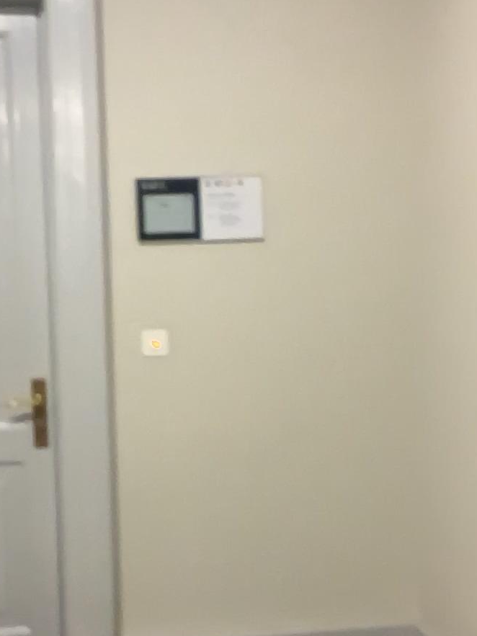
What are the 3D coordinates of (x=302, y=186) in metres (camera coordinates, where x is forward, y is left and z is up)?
(3.86, -0.21, 0.44)

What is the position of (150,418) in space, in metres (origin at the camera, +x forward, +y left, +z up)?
(3.83, 0.29, -0.33)

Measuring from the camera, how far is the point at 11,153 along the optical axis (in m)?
3.85

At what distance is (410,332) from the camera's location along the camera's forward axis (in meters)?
3.96

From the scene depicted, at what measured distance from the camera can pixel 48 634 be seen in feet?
13.0

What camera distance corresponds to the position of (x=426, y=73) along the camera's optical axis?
3878 mm

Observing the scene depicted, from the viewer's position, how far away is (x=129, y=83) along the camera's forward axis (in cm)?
373

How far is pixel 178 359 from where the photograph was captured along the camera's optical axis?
3.83 meters

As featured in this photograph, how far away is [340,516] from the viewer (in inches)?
156

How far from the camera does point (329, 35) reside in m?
3.83

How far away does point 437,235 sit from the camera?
380 cm
